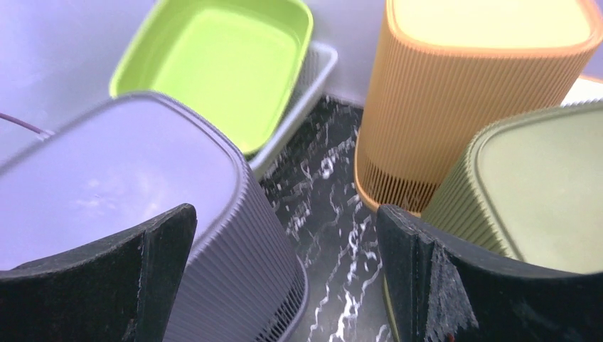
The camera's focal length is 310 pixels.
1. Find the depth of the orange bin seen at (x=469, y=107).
~0.327 m
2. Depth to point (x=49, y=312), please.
~0.060 m
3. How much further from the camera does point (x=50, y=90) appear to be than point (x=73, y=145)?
~0.392 m
